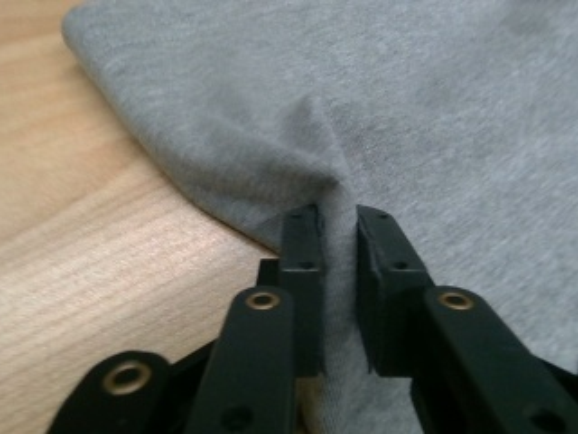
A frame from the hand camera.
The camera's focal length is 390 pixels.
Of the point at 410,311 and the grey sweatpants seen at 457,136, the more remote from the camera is the grey sweatpants seen at 457,136.
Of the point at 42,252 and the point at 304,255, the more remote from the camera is the point at 42,252.
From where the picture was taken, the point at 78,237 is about 4 in away.
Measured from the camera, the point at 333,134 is 4 in away.
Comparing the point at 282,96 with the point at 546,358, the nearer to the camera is the point at 546,358.
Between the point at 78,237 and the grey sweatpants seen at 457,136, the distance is 5 in.
